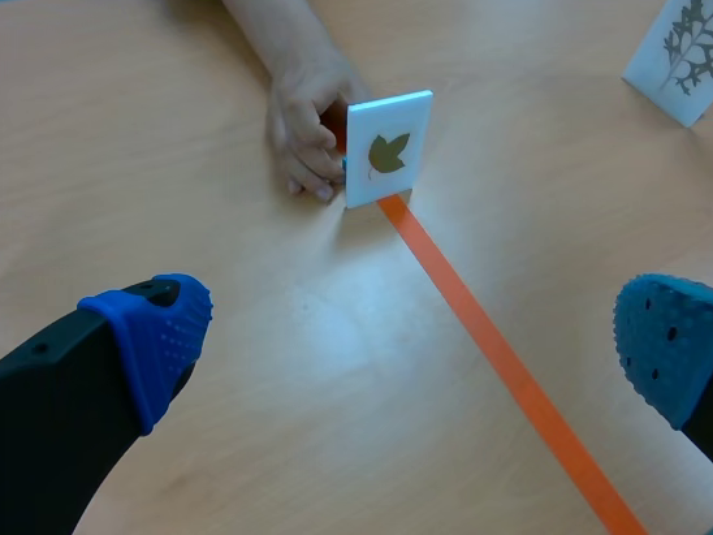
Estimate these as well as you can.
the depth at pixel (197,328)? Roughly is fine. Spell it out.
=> eleven centimetres
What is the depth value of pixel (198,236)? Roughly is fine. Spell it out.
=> thirty-eight centimetres
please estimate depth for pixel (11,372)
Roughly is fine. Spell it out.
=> seven centimetres
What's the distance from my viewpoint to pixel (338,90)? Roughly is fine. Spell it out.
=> forty-one centimetres
